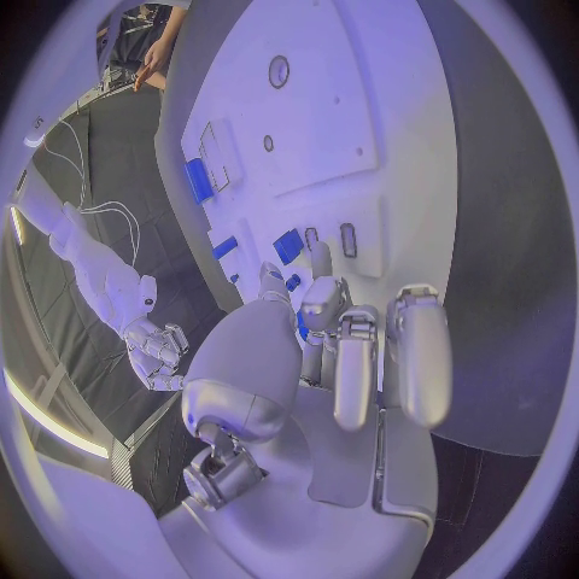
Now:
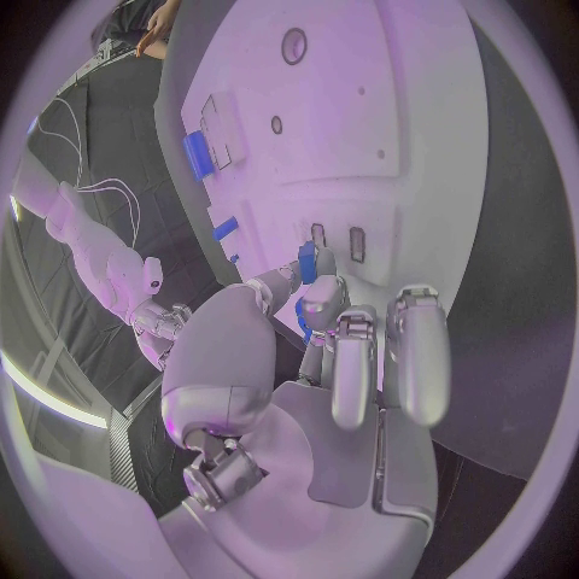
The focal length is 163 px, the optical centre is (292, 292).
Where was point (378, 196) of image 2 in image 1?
[362, 191]
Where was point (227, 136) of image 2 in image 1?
[224, 159]
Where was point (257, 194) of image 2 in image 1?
[254, 211]
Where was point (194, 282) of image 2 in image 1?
[196, 311]
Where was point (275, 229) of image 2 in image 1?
[272, 242]
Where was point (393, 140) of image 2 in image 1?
[369, 137]
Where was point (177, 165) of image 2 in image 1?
[178, 194]
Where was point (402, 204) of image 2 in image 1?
[384, 194]
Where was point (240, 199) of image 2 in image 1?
[238, 218]
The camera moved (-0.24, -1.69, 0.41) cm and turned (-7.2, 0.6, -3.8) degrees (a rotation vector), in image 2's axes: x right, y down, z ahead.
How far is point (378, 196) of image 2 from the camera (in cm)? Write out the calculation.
Match in image 1: (362, 191)
Lens distortion: too large to triangulate
Depth ≈ 9.1 cm
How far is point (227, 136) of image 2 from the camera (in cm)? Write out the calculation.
Match in image 1: (224, 159)
Lens distortion: too large to triangulate
Depth ≈ 13.5 cm
